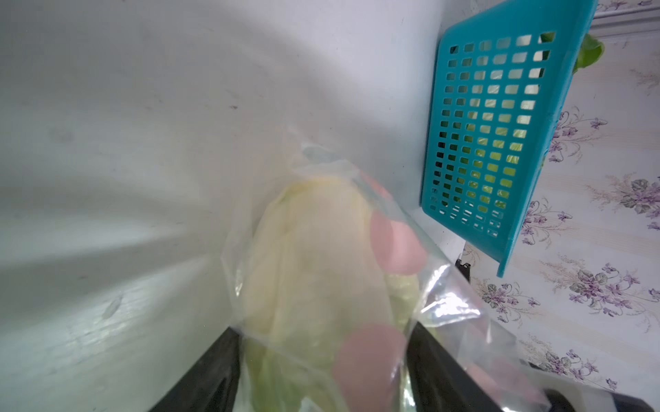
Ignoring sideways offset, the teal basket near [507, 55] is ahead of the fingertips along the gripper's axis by 15.3 cm.
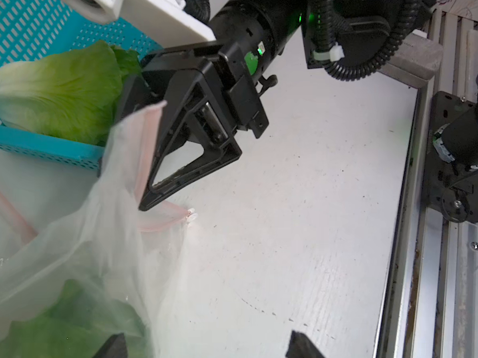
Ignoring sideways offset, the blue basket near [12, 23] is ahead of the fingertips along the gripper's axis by 34.4 cm.
